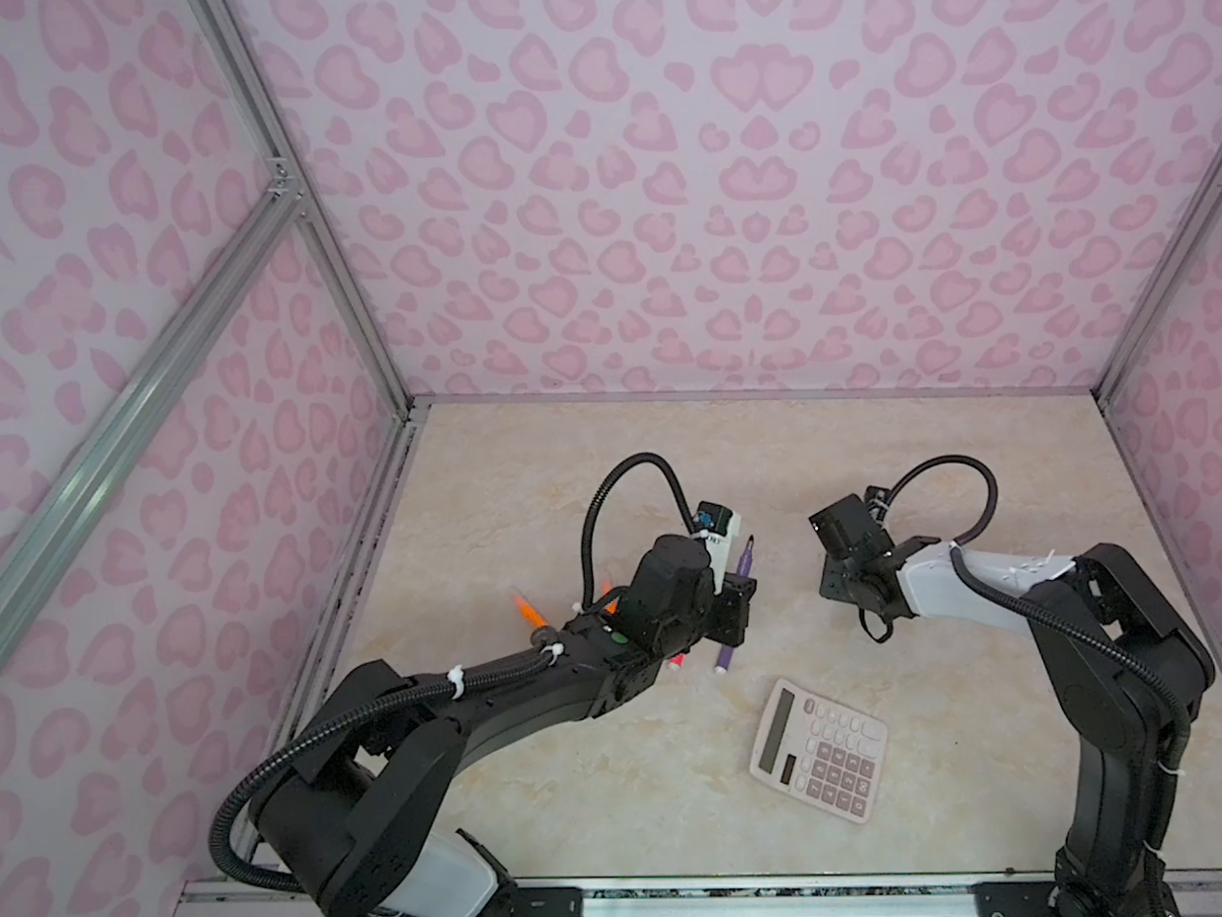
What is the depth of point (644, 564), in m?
0.673
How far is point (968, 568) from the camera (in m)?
0.644
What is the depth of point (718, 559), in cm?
78.5
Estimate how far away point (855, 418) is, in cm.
120.7
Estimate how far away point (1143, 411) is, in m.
1.185
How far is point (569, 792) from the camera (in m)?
0.838
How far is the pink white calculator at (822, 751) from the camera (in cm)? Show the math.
True size: about 11.4 cm
Endpoints: (802, 797), (841, 705)
Size in pixels = sqrt((841 - 802)^2 + (797 - 705)^2) = 100 px
Focal length: about 740 px
Distance from the camera = focal length * true size / size in pixels = 740 * 11.4 / 100 = 84.4 cm
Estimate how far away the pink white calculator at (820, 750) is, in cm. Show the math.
True size: about 14.8 cm
Endpoints: (759, 724), (880, 776)
Size in pixels = sqrt((880 - 759)^2 + (776 - 724)^2) = 132 px
Distance from the camera = focal length * true size / size in pixels = 740 * 14.8 / 132 = 83.0 cm
